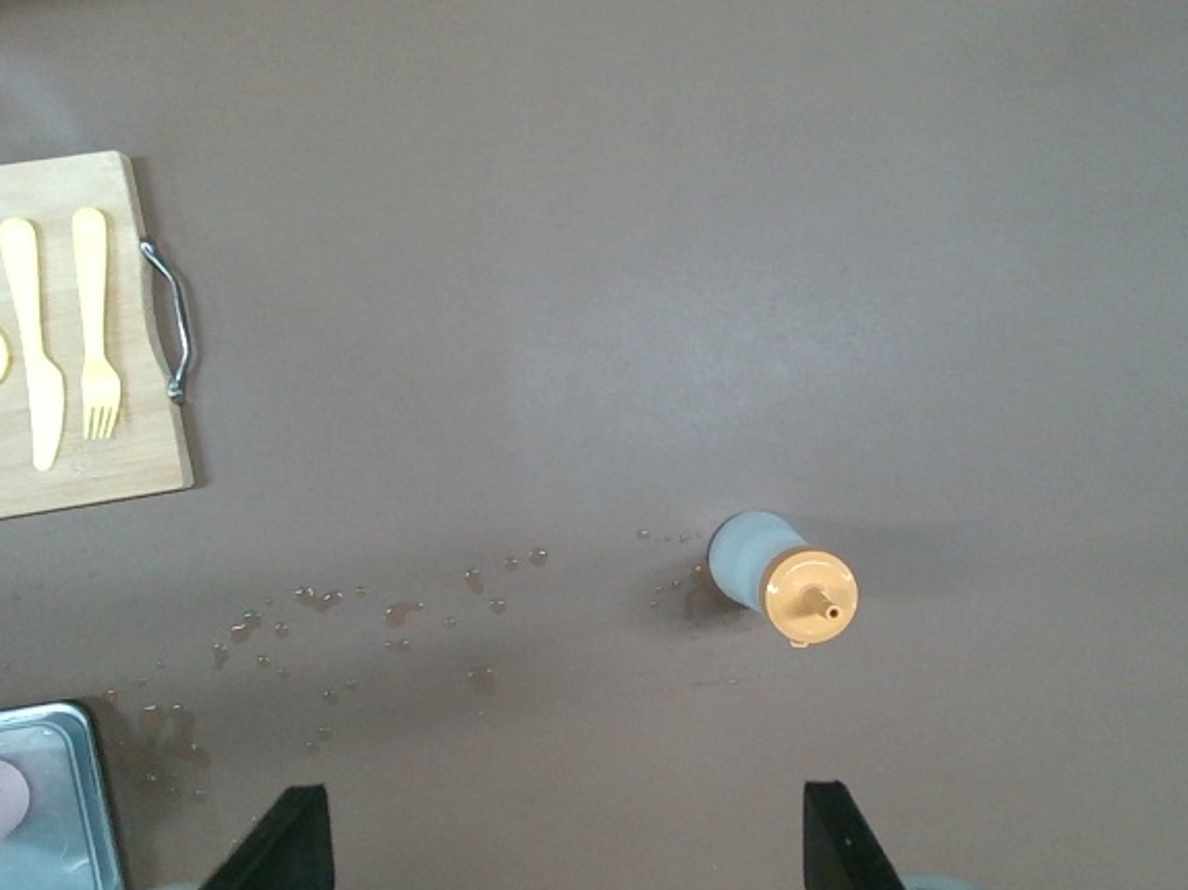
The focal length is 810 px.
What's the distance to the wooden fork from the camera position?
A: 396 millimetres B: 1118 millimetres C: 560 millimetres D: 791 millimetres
C
